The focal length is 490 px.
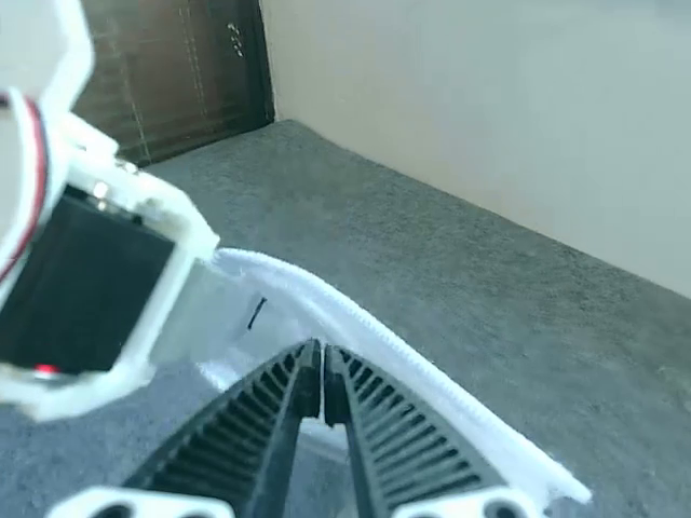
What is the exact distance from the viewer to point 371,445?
0.09m

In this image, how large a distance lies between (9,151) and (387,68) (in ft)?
1.61

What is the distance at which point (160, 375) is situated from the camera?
35.0 cm

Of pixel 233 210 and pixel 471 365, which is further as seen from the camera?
pixel 233 210

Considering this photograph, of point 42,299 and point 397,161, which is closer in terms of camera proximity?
point 42,299

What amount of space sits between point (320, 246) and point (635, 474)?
0.30 metres

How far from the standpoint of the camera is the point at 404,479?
0.272 feet

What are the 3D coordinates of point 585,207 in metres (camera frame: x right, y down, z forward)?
(0.202, -0.046, 0.433)

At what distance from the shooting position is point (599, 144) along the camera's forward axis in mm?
395

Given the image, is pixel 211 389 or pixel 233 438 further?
pixel 211 389

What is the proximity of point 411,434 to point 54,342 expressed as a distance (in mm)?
65

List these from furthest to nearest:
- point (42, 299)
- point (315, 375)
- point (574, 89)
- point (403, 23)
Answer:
point (403, 23) → point (574, 89) → point (315, 375) → point (42, 299)

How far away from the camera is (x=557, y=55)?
383 mm

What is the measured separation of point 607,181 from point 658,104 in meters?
0.07

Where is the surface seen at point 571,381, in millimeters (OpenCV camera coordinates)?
(148, 85, 339)

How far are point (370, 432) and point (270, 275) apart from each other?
7.5 cm

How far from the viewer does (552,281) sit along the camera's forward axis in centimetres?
42.1

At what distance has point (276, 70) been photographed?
0.66m

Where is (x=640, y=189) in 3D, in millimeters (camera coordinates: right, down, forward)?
(226, -56, 391)

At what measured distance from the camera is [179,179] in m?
0.57

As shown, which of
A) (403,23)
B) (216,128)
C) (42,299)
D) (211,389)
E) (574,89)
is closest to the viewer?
(42,299)

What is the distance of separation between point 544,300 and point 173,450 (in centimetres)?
36.7

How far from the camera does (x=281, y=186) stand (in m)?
0.55
